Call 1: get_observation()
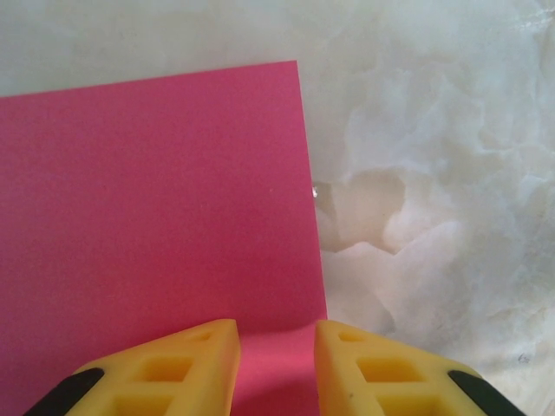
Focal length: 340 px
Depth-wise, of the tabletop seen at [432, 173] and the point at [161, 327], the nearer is the point at [161, 327].
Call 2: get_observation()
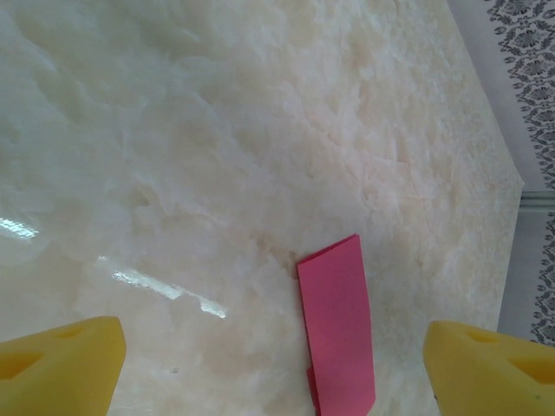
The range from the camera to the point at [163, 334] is 0.208 meters.
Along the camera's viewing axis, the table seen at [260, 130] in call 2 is 0.253 meters out.
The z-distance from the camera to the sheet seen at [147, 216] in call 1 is 0.078 meters.
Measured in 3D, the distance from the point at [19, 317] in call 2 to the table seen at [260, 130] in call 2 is 0.182 meters.
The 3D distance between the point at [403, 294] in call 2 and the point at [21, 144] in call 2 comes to 0.395 meters.
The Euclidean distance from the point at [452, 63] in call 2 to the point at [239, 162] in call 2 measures 0.412 meters.
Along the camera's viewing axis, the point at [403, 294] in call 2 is 0.409 meters out.
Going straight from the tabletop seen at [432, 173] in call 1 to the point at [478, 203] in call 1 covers 0.032 meters.
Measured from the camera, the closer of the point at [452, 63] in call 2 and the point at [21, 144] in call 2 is the point at [21, 144] in call 2.
